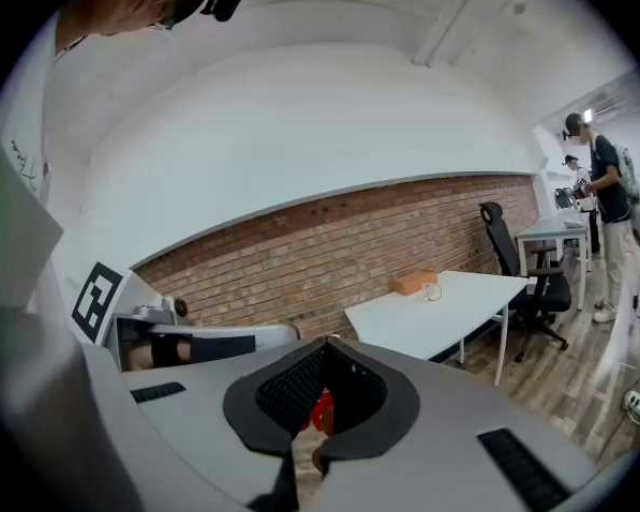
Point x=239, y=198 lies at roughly 808mm from the camera.
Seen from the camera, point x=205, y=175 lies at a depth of 786mm.
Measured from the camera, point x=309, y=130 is 821mm away.
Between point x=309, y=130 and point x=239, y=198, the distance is 568mm.
